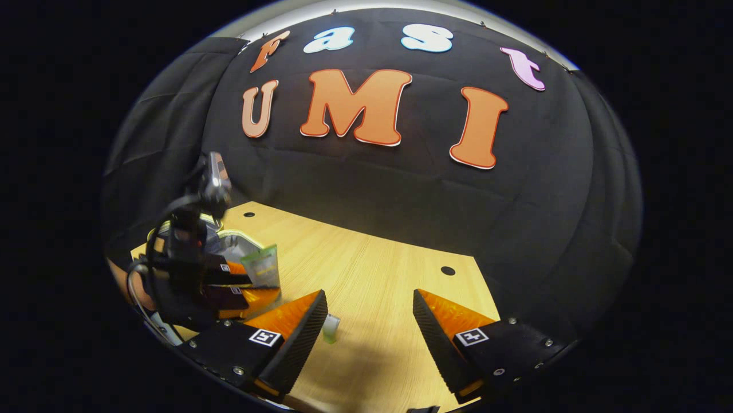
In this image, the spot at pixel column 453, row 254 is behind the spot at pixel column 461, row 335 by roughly 59.6 centimeters.
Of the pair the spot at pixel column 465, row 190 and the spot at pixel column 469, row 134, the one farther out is the spot at pixel column 465, row 190.
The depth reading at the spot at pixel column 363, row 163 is 60.3 centimeters.
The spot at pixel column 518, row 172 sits 46.9 centimeters from the camera.
